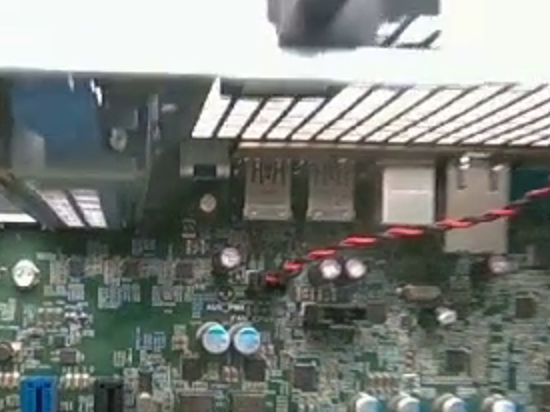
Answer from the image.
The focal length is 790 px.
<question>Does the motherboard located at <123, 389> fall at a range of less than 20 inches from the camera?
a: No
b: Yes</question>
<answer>b</answer>
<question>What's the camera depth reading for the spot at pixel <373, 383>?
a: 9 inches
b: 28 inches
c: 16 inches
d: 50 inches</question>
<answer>a</answer>
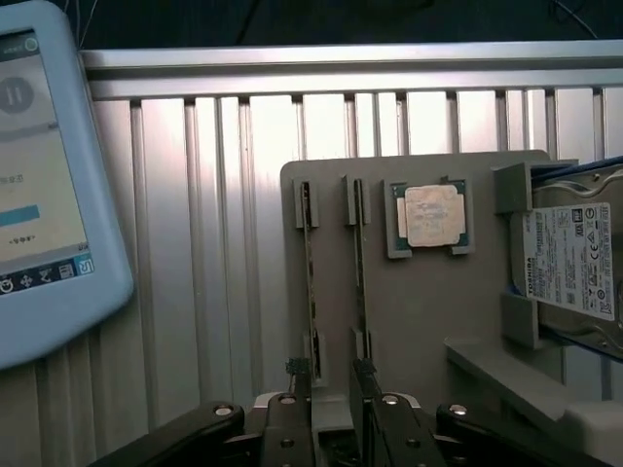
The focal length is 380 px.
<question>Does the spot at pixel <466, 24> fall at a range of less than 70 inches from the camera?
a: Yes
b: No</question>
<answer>a</answer>
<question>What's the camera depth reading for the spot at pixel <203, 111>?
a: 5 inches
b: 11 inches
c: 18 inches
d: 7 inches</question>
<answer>b</answer>
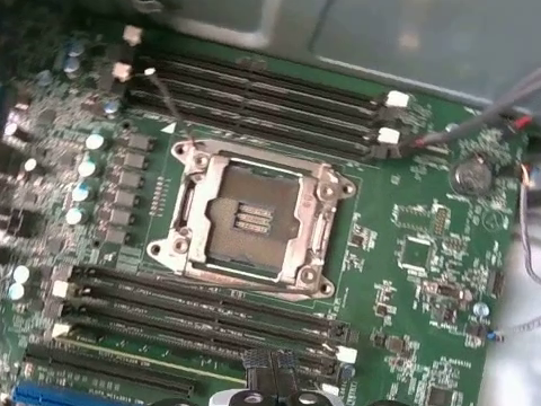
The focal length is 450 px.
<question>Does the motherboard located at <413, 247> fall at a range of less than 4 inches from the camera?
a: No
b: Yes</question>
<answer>a</answer>
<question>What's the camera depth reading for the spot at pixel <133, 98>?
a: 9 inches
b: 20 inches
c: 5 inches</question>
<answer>a</answer>
